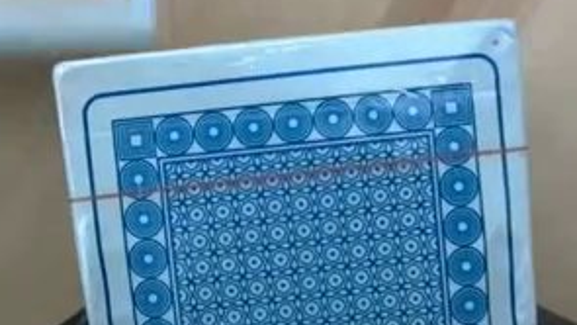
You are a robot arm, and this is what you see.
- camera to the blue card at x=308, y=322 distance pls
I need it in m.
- ~0.085 m
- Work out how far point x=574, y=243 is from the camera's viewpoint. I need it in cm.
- ~11.8 cm
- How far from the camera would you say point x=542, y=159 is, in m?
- ~0.119 m
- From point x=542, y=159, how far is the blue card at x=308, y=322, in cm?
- ~6.0 cm
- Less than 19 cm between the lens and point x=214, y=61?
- yes
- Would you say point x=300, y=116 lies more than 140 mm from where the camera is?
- no
